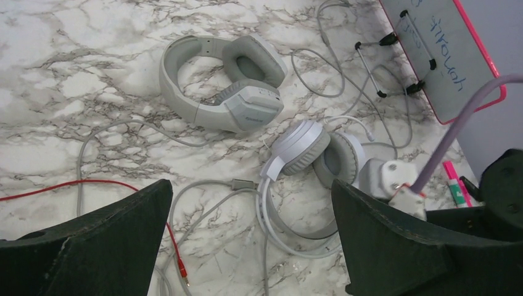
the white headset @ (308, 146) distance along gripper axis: 187 millimeters.
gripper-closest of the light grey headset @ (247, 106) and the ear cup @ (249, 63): The light grey headset.
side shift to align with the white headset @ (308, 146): Right: 76 millimeters.
